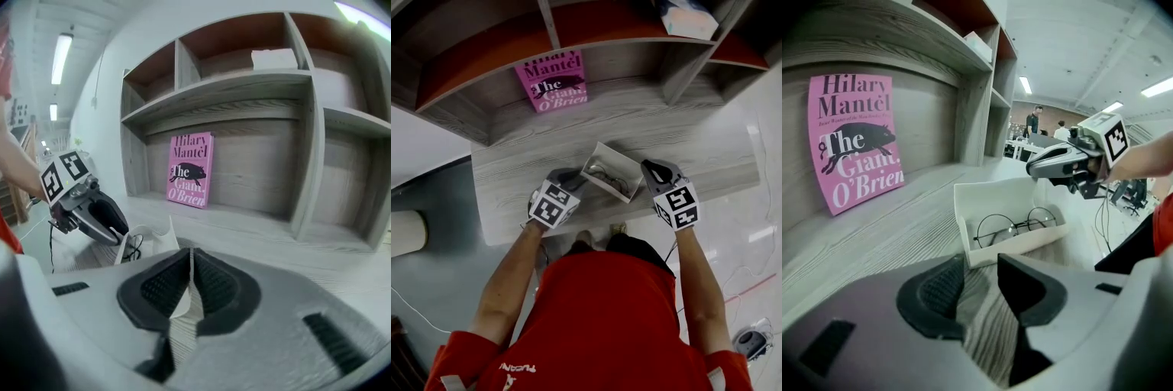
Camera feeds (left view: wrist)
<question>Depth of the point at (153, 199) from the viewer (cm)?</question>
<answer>46 cm.</answer>
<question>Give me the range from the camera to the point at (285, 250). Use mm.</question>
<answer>183 mm.</answer>
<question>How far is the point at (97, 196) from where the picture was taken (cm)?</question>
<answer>20 cm.</answer>
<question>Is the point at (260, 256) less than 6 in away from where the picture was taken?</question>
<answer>No.</answer>
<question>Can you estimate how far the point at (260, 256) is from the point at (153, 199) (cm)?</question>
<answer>41 cm.</answer>
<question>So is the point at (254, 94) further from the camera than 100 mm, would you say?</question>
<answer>Yes.</answer>
